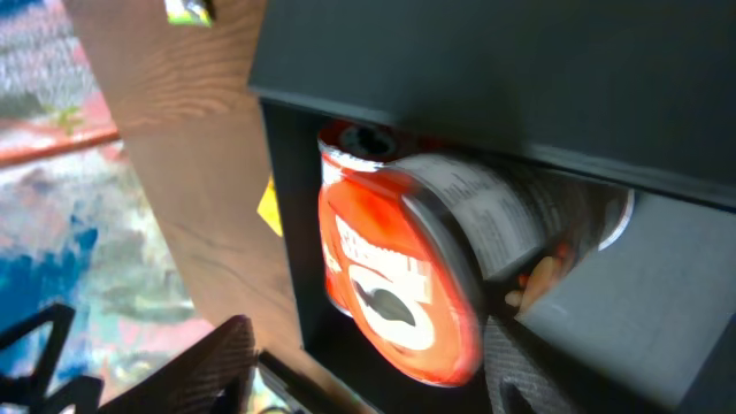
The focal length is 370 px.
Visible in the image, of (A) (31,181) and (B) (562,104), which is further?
(A) (31,181)

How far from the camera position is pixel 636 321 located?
171 mm

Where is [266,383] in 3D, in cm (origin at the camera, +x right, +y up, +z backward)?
(-16.1, -29.2, -60.8)

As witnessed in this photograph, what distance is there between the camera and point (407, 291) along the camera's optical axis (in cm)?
11.1

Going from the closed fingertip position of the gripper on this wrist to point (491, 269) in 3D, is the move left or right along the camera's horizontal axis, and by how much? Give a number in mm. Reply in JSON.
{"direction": "right", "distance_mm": 37}

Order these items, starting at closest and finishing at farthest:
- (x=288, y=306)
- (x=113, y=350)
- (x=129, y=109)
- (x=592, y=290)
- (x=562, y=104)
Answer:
(x=562, y=104) < (x=592, y=290) < (x=288, y=306) < (x=129, y=109) < (x=113, y=350)

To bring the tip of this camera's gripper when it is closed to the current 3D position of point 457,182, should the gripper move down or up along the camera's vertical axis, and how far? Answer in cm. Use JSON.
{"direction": "up", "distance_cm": 4.2}

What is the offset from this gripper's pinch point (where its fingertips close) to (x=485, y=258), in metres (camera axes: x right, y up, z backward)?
(0.035, 0.020, -0.011)

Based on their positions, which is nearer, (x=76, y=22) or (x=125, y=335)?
(x=76, y=22)

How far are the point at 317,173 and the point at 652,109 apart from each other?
16.3 centimetres

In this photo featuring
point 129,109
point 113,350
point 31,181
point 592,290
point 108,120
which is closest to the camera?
point 592,290

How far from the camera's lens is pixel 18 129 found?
0.81 metres

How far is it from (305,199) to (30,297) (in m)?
1.01

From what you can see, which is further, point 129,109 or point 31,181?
point 31,181

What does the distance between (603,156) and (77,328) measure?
1199mm

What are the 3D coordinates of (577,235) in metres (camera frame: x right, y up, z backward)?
(0.075, -0.010, -0.130)

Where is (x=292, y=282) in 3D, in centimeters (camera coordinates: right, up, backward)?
(-4.5, -4.8, -23.3)

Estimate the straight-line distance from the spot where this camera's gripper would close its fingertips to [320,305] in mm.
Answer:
165

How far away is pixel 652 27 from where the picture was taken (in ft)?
0.24

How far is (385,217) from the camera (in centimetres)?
10.8

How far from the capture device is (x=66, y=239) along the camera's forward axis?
89.9 centimetres

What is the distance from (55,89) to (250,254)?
0.74 metres

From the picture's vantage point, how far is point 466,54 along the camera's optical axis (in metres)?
0.10

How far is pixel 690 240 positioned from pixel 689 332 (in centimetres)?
4.4

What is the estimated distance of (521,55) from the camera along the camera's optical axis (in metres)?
0.09

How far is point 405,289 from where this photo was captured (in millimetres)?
111

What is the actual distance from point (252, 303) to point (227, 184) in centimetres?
20.6
